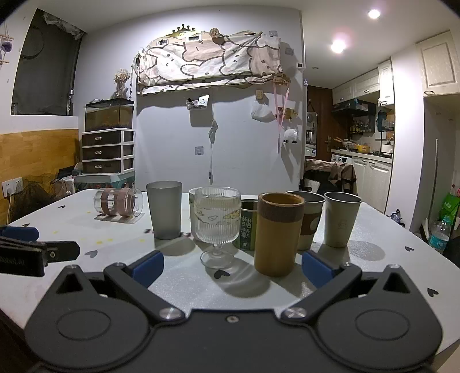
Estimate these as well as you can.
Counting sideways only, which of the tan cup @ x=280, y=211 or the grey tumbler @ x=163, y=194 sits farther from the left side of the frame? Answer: The tan cup
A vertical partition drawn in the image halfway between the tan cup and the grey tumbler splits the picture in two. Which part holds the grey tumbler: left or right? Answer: Left
